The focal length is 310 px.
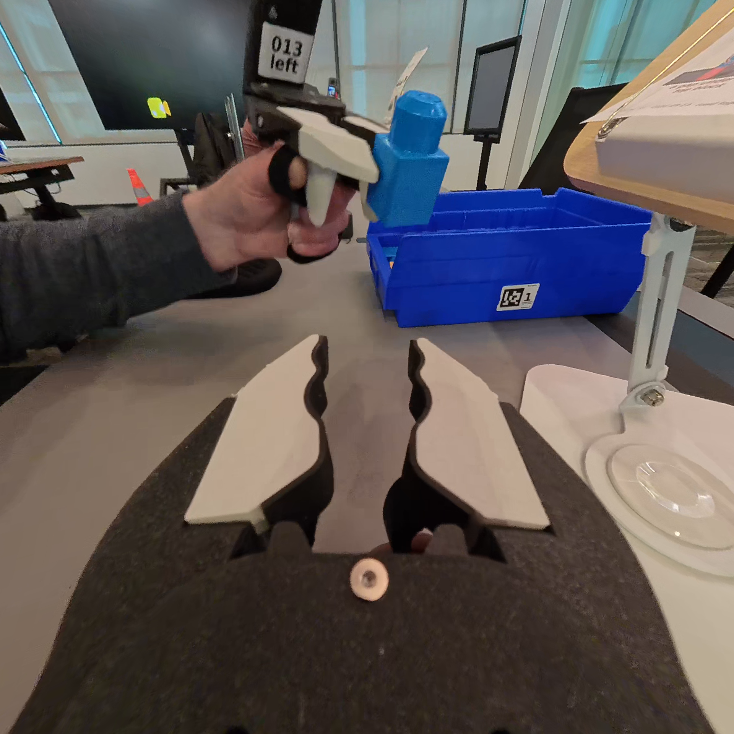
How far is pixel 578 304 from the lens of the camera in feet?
1.141

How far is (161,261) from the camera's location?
0.282m

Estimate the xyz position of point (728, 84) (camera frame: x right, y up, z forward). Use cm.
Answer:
(14.6, 11.4, 12.4)

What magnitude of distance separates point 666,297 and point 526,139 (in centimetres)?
532.1

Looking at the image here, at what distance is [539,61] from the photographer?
3.708m

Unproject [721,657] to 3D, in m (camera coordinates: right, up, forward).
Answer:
(0.148, -0.121, 0.128)

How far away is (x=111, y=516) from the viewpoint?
186 millimetres

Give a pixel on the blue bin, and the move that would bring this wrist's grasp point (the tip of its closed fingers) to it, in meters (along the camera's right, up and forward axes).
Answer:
(516, 254), offset (0.144, 0.098, 0.155)

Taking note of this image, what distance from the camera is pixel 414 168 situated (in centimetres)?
16.4

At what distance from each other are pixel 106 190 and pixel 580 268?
5831 millimetres

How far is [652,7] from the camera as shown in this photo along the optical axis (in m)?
3.541

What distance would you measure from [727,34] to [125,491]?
41.6 cm

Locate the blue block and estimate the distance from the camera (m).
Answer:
[409,166], 0.162 m

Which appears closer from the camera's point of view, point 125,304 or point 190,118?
point 125,304

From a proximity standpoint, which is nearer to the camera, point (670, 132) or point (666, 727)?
point (666, 727)

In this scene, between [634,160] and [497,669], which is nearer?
[497,669]

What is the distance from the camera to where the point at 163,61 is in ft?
8.736

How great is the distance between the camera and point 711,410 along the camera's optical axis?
235mm

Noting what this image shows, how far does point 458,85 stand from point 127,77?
368.2cm
